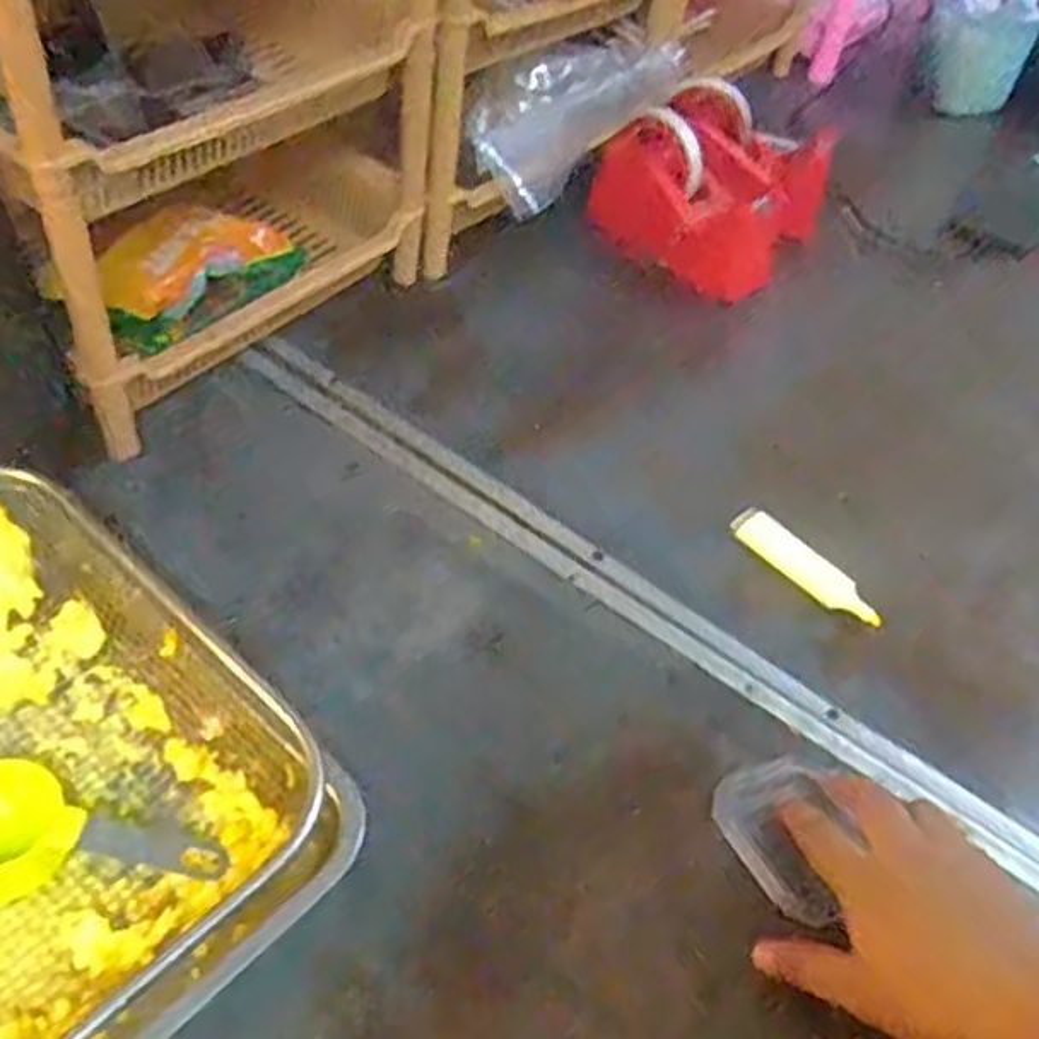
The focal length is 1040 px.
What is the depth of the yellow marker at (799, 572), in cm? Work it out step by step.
Edges: (737, 515), (879, 626)
Real size across the line of sight ≈ 11.1 cm
Size in pixels = √((879 - 737)² + (626 - 515)²) = 180 px
Distance from the camera = focal length × real size / size in pixels = 1040 × 11.1 / 180 = 64.1 cm
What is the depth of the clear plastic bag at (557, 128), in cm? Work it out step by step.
Edges: (509, 208), (684, 50)
Real size across the line of sight ≈ 19.0 cm
Size in pixels = √((684 - 509)² + (208 - 50)²) = 236 px
Distance from the camera = focal length × real size / size in pixels = 1040 × 19.0 / 236 = 83.7 cm
